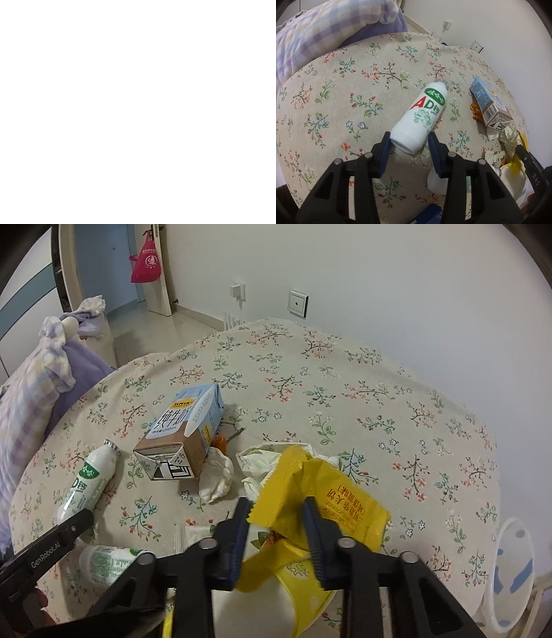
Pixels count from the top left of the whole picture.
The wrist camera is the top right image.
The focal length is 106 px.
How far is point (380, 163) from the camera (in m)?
0.07
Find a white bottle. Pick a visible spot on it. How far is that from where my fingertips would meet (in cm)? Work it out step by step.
Where the fingertips would meet: pixel (409, 136), depth ~ 13.1 cm
White bottle: pixel (420, 117), depth ~ 11.4 cm
Ahead = object depth - fingertip depth = 11.4 - 13.1 = -1.7 cm
Right of the fingertips ~ 1.3 cm
Down from the fingertips ~ -2.5 cm
Straight-line distance = sqrt(ahead**2 + right**2 + down**2) = sqrt((-1.7)**2 + 1.3**2 + (-2.5)**2) = 3.3 cm
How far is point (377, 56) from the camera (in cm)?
17.4
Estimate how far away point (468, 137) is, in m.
0.15
